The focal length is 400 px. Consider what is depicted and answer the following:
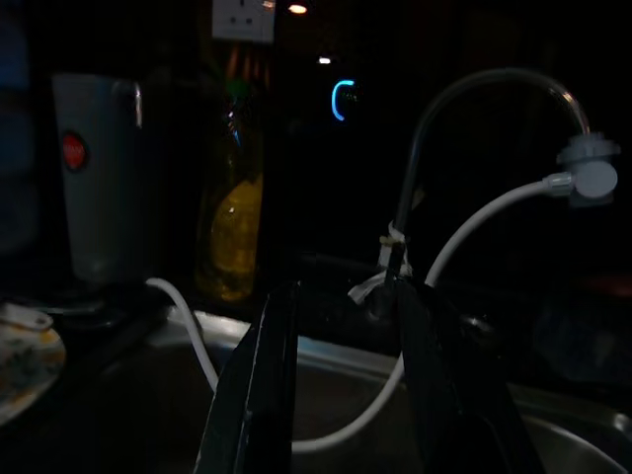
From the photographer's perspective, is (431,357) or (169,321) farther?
(169,321)

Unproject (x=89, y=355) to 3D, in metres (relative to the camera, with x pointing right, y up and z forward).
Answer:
(-0.216, -0.122, 0.376)

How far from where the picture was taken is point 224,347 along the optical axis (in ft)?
1.509

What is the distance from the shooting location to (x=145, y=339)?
44.6cm

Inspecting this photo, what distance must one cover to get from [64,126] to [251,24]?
0.237 meters

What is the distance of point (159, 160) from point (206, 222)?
9.3cm

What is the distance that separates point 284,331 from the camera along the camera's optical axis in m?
0.084

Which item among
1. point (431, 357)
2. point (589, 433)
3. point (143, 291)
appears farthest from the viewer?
point (143, 291)

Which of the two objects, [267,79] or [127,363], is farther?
[267,79]

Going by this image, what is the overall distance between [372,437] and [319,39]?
1.529 ft

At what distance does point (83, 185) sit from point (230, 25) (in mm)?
249

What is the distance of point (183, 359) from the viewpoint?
0.451 metres

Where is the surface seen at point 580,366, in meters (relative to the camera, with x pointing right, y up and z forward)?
(0.285, -0.150, 0.422)

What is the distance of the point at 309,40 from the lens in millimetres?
486

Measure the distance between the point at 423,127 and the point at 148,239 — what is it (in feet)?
1.150

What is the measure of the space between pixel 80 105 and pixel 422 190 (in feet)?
1.281

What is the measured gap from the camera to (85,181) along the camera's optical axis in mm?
444

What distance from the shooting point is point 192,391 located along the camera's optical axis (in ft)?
1.472

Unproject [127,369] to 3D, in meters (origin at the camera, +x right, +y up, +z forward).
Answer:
(-0.195, -0.148, 0.409)

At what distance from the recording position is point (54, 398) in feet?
1.083

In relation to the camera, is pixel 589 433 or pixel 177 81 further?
pixel 177 81

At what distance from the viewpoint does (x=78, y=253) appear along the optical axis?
477mm

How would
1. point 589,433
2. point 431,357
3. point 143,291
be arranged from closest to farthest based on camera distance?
point 431,357 → point 589,433 → point 143,291
